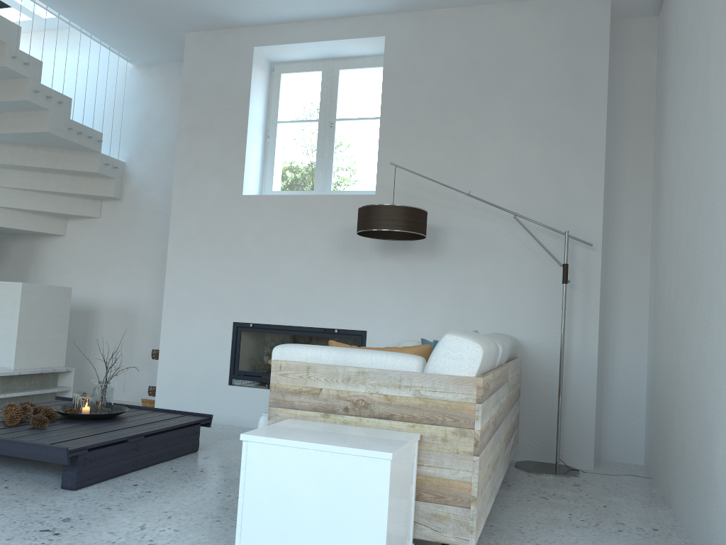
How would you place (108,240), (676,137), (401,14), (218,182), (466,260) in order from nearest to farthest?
(676,137), (466,260), (401,14), (218,182), (108,240)

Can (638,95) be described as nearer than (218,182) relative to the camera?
Yes

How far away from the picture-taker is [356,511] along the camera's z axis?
1.86 metres

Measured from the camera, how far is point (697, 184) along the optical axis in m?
2.95

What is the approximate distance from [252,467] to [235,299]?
3.14m

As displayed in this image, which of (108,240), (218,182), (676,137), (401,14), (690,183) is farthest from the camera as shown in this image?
(108,240)

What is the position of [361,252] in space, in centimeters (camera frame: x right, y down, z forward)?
(-1, -21, 472)

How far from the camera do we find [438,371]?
7.34 feet

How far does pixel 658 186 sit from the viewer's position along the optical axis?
13.9 ft

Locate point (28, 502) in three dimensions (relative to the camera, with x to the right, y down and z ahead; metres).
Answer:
(-1.45, 0.96, 2.72)

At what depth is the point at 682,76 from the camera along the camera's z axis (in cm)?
348

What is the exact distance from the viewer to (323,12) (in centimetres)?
485

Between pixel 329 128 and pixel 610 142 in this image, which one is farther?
pixel 329 128

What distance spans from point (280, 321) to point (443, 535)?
2923mm

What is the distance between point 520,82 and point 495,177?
70cm

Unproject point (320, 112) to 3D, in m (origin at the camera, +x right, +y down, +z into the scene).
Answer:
(-0.36, -1.41, 5.26)

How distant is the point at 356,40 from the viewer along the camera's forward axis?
16.1 ft

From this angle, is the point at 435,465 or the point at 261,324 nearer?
the point at 435,465

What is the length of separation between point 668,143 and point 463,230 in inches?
55.5

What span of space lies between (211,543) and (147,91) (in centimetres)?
490

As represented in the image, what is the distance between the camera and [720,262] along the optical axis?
8.03 feet

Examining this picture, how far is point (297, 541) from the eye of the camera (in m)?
1.91

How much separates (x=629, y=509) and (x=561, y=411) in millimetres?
908
